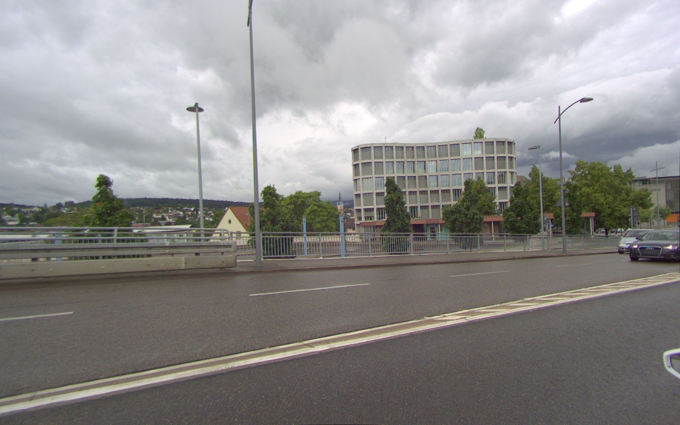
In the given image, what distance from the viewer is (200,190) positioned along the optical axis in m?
13.5

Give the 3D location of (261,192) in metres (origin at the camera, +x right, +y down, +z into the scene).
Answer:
(-3.32, -0.89, 14.34)

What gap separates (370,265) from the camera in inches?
487

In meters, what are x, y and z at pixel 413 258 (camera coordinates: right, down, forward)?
(2.84, 1.68, 13.97)

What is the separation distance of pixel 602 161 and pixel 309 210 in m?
47.5

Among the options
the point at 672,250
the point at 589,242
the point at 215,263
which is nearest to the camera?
the point at 215,263

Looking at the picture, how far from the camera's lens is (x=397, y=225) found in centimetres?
1730

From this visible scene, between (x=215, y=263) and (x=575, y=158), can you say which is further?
(x=575, y=158)

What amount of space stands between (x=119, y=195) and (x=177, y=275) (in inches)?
175

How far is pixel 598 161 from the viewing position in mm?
55512

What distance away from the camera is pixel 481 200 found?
2234 inches

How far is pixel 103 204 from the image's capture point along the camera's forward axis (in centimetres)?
1123

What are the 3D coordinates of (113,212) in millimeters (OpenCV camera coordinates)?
(-7399, -74, 11277)

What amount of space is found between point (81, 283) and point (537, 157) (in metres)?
27.9

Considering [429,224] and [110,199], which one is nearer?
[110,199]

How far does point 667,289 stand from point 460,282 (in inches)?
168

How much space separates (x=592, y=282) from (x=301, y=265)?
8016mm

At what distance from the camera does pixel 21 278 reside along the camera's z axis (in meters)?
7.95

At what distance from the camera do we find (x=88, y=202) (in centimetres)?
1123

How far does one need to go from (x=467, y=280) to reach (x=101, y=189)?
11.5 m

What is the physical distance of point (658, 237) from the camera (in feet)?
53.7

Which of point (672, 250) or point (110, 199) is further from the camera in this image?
point (672, 250)

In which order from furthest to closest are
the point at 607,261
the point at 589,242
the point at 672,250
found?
1. the point at 589,242
2. the point at 672,250
3. the point at 607,261
